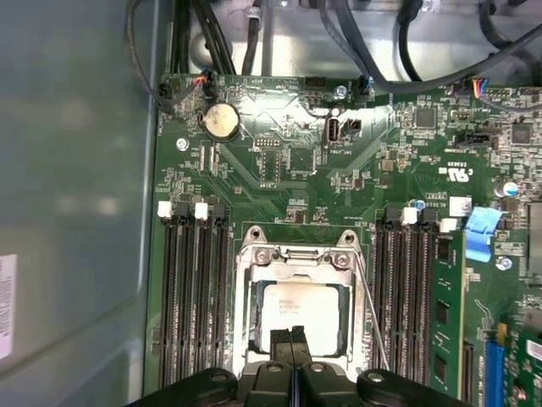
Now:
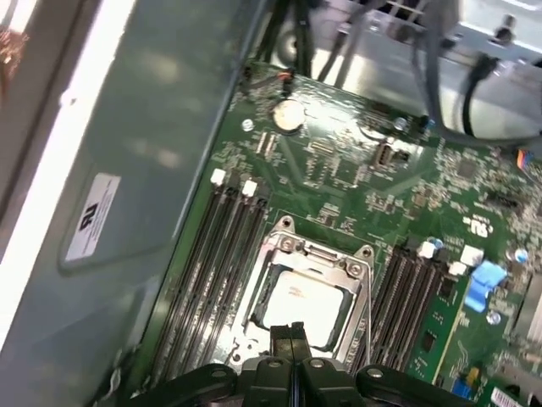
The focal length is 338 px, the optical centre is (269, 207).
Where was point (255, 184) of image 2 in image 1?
[206, 205]
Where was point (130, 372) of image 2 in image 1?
out of view
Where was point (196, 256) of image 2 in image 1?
[170, 300]
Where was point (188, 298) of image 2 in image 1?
[176, 346]
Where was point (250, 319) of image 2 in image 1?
[248, 348]
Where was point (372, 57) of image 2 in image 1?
[293, 33]
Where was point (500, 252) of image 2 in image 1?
[488, 192]
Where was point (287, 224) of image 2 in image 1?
[256, 235]
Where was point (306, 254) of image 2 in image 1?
[285, 261]
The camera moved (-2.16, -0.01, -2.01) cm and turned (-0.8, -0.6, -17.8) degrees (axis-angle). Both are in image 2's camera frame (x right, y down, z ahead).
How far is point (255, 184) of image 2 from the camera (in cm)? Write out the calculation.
Match in image 1: (206, 205)
Lens distortion: small
With the camera's turn undone = (206, 205) rotated by (0.8, 0.6, 17.8) degrees = (214, 182)
Shift in x = 214 - 255 = -41 px
Pixels from centre = 214 - 269 = -55 px
Depth = (focal length · move right - pixels from centre · move ahead) / shift = (338 · (-2.16) - (-55) · (-2.01)) / (-41) = (-730.08 - 110.55) / (-41) = -840.63 / (-41) = 20.5 cm
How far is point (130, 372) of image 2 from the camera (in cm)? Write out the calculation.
Match in image 1: out of view, so can't triangulate
Depth by eye ≈ 21.8 cm
